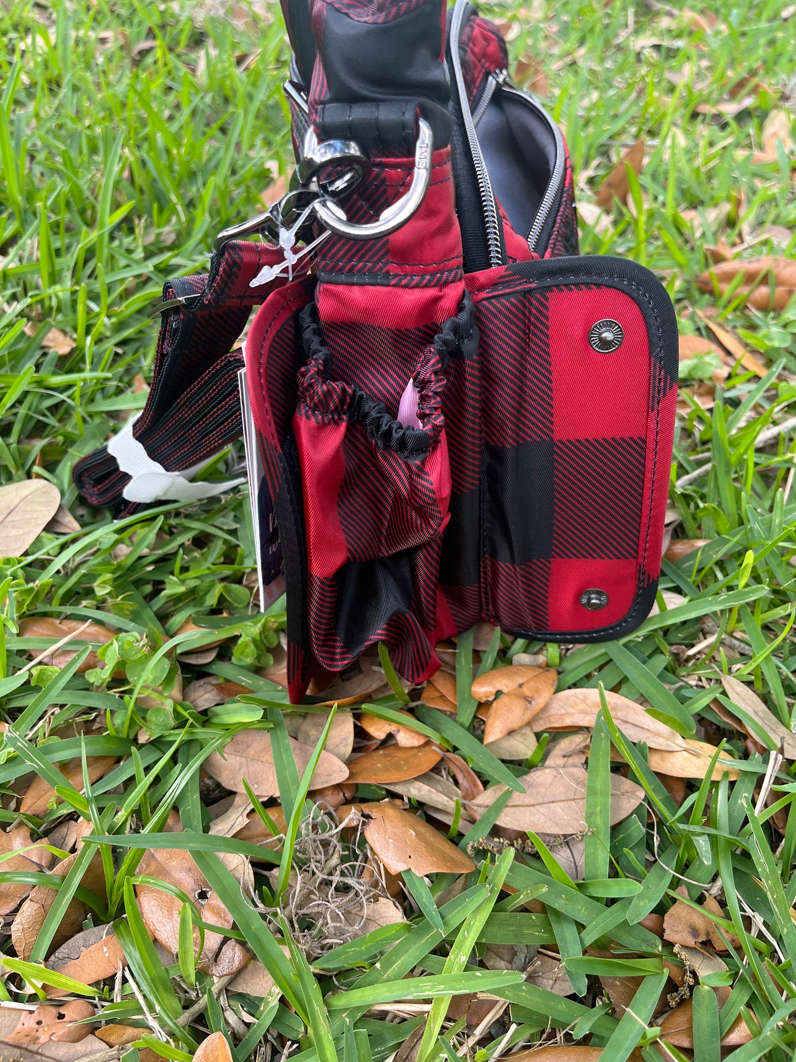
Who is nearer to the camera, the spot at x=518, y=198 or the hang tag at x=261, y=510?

The hang tag at x=261, y=510.

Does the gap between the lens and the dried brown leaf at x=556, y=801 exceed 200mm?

Yes.

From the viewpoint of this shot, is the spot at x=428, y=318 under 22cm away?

No.

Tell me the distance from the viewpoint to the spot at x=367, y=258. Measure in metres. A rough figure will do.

0.36m.

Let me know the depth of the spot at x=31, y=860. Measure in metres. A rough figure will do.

0.39m.

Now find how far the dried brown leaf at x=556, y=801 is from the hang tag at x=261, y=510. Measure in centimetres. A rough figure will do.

17cm.

